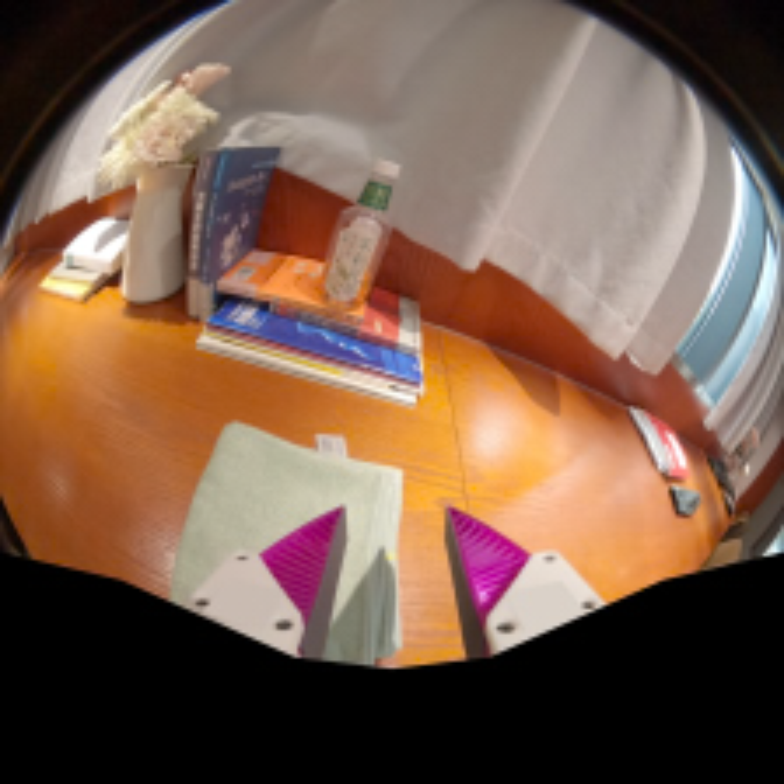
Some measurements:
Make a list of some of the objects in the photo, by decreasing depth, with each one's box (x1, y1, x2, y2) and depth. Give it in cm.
1. orange book: [217, 252, 368, 322], 40.9 cm
2. blue book: [206, 298, 424, 385], 35.9 cm
3. glass bottle: [322, 161, 399, 312], 32.7 cm
4. blue book: [192, 147, 280, 318], 26.1 cm
5. light green cloth: [172, 424, 402, 665], 24.0 cm

